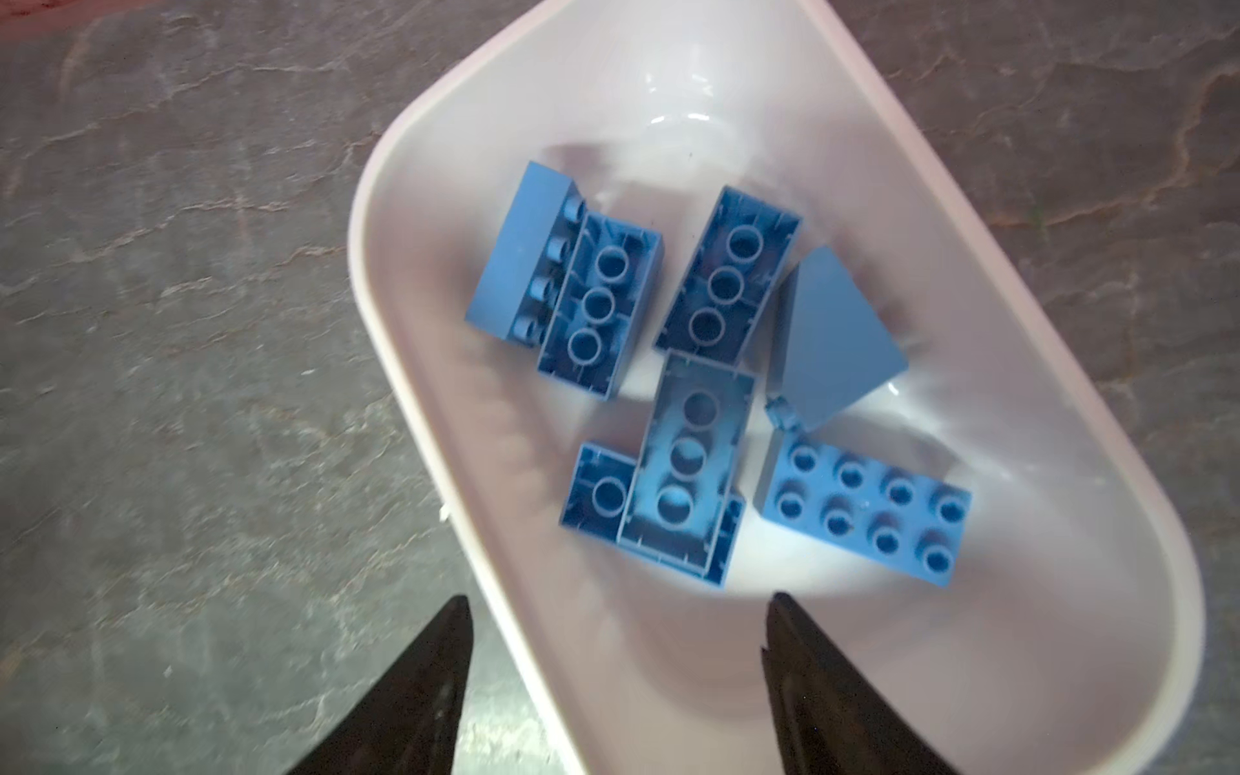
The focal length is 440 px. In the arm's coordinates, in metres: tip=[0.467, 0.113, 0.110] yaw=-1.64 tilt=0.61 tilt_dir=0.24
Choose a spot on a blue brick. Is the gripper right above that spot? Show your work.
Blue brick: at (751, 230)
Where the gripper would land: (640, 554)
Gap right in the picture ~ 0.041 m
Gap up in the picture ~ 0.107 m
Picture right, in the arm's axes = (cos(yaw), sin(yaw)) = (cos(-1.64), sin(-1.64)) = (-0.069, -0.998)
Picture up, in the arm's axes = (-sin(yaw), cos(yaw)) = (0.998, -0.069)
Move = gap right * picture right + gap up * picture up = 0.041 * (-0.069, -0.998) + 0.107 * (0.998, -0.069) = (0.104, -0.048) m
Target = tip + move = (0.467, 0.113) + (0.104, -0.048) = (0.571, 0.065) m
Length of the move = sqrt(0.104**2 + (-0.048)**2) = 0.115 m
Lined up (within 0.02 m)? 0.115 >= 0.02, so no
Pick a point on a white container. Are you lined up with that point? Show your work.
White container: at (1035, 666)
Where the gripper would land: (640, 554)
Gap right in the picture ~ 0.109 m
Gap up in the picture ~ -0.022 m
Picture right, in the arm's axes = (cos(yaw), sin(yaw)) = (cos(-1.64), sin(-1.64)) = (-0.069, -0.998)
Picture up, in the arm's axes = (-sin(yaw), cos(yaw)) = (0.998, -0.069)
Move = gap right * picture right + gap up * picture up = 0.109 * (-0.069, -0.998) + (-0.022) * (0.998, -0.069) = (-0.029, -0.107) m
Target = tip + move = (0.467, 0.113) + (-0.029, -0.107) = (0.438, 0.006) m
Length of the move = sqrt((-0.029)**2 + (-0.107)**2) = 0.111 m
Lined up (within 0.02 m)? 0.111 >= 0.02, so no
